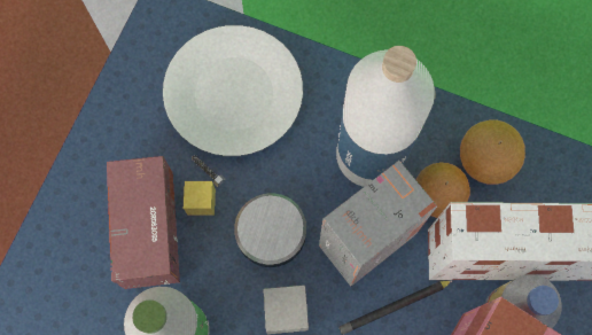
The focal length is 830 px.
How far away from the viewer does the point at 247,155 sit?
1.045 metres

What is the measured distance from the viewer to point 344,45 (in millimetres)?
1697

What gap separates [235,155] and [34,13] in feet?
1.307

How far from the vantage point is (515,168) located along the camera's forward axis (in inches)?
38.63

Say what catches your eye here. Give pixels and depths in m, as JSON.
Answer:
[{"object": "block", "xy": [199, 197], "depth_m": 0.988}, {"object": "box", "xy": [537, 241], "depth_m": 0.852}, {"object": "bottle", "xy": [165, 325], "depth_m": 0.809}, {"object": "pen", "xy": [392, 306], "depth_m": 0.986}]

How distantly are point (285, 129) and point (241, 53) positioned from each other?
0.399 ft

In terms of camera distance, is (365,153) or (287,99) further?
(287,99)

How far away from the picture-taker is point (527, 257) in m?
0.848

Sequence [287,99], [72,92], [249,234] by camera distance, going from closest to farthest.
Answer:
[249,234]
[287,99]
[72,92]

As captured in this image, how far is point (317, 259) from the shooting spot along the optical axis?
101.1cm

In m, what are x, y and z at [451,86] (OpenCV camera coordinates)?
(0.318, -0.165, 1.679)

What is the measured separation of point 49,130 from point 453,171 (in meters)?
0.738

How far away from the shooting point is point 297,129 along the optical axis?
3.456ft

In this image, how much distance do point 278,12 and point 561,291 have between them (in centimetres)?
89.5

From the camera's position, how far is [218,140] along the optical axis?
1.037 meters

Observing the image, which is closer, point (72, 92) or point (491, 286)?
point (491, 286)

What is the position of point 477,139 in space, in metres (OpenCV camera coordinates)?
(0.217, -0.033, 0.980)

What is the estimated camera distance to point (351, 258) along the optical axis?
2.817ft
